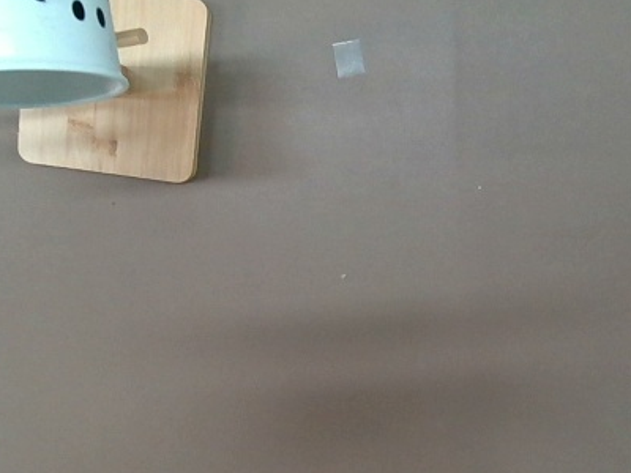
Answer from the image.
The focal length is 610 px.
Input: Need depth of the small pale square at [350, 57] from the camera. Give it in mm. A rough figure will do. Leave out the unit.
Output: 546
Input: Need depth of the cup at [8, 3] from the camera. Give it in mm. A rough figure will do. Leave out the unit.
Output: 282
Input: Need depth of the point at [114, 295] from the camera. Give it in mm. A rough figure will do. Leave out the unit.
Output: 591
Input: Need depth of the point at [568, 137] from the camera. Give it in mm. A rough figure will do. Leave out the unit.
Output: 528
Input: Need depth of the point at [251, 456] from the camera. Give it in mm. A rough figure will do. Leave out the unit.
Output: 588
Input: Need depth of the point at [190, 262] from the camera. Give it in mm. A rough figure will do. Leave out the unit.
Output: 579
